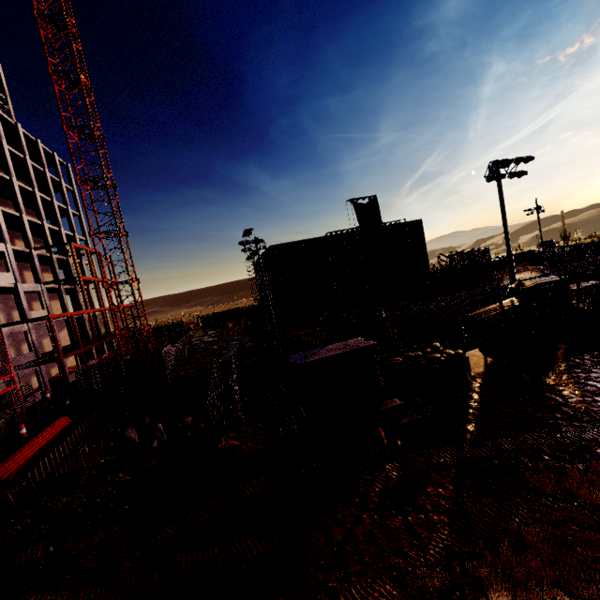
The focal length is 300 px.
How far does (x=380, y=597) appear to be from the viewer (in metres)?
6.28

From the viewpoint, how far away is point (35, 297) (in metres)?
39.0

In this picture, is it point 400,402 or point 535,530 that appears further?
point 400,402

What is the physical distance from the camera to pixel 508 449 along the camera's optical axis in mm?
9797

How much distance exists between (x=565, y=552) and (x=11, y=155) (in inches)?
2124

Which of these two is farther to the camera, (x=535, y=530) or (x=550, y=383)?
(x=550, y=383)

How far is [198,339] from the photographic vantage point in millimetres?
48906

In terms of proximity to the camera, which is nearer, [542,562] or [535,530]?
[542,562]

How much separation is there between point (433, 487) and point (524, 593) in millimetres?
3246

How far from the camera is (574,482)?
25.8 ft

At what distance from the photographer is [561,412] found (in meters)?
11.2

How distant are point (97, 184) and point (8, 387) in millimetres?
19727

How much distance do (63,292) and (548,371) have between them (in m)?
48.2

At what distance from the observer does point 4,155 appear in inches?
1286

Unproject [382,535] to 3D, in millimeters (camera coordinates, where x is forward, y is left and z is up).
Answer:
(7676, -2099, -6033)

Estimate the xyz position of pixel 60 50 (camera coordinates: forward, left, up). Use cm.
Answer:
(2980, 2379, 2482)

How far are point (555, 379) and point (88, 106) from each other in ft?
136

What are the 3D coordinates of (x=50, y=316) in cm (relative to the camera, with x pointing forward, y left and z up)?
(2742, 2284, -150)

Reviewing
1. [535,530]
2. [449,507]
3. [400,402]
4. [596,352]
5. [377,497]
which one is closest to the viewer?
[535,530]

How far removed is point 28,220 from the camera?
35.2m

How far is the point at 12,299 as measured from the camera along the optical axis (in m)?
34.9

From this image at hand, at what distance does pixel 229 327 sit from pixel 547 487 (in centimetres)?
5259

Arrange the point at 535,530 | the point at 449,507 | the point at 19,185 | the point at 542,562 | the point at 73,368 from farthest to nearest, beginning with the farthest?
the point at 73,368
the point at 19,185
the point at 449,507
the point at 535,530
the point at 542,562
